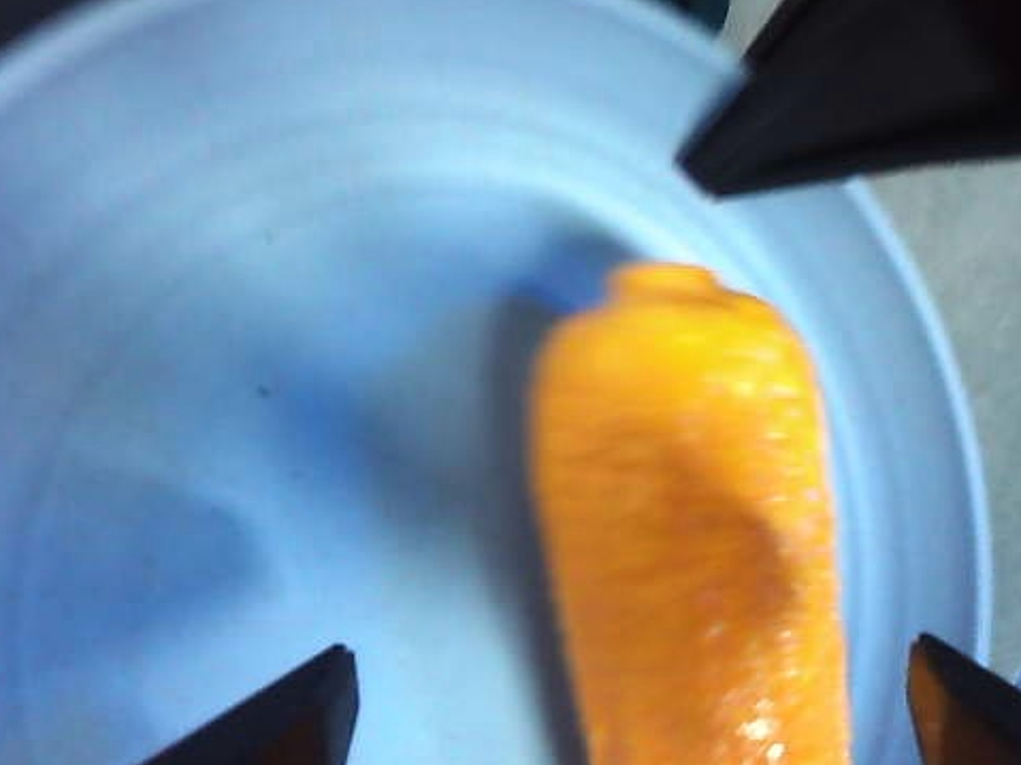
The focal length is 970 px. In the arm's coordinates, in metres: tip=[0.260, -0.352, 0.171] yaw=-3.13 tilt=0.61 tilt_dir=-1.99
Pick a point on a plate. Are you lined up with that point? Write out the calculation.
Plate: at (282, 203)
Going straight down, the gripper lands at: (554, 652)
Error right in the image ~ -0.051 m
Error up in the image ~ 0.080 m
Image right, in the arm's axes = (cos(yaw), sin(yaw)) = (cos(-3.13), sin(-3.13)) = (-1.000, -0.012)
Image up, in the arm's axes = (-sin(yaw), cos(yaw)) = (0.012, -1.000)
Move = error right * image right + error up * image up = -0.051 * (-1.000, -0.012) + 0.080 * (0.012, -1.000) = (0.052, -0.079) m
Goal = tip + move = (0.260, -0.352) + (0.052, -0.079) = (0.312, -0.431) m
Length of the move = sqrt(0.052**2 + (-0.079)**2) = 0.095 m
Lined up (within 0.02 m)? 0.095 >= 0.02, so no
